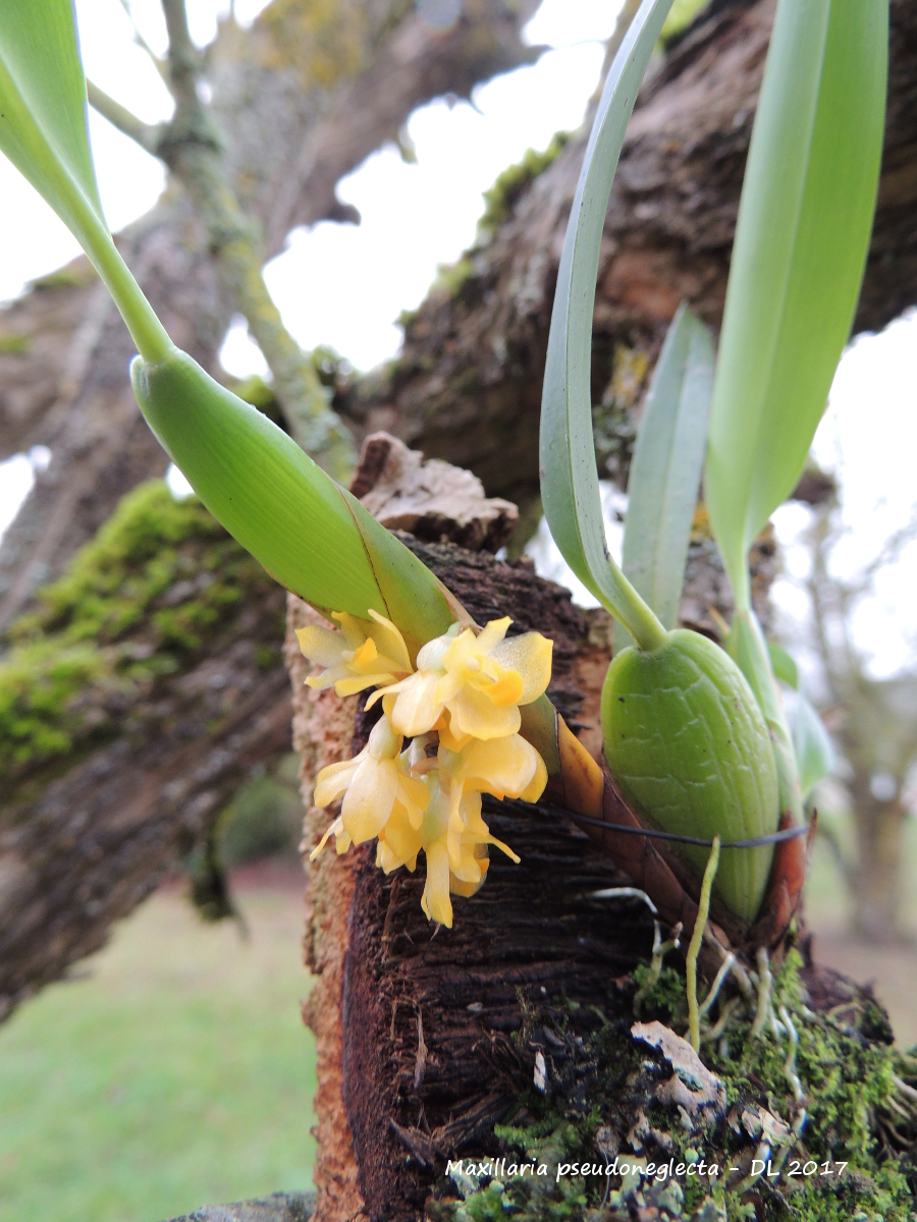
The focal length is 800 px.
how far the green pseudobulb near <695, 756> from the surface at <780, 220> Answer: roughly 6 cm
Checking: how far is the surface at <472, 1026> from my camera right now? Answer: roughly 8 cm
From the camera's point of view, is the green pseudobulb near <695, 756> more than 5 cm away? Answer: yes
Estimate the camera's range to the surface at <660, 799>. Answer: roughly 8 cm
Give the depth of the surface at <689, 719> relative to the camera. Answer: roughly 7 cm
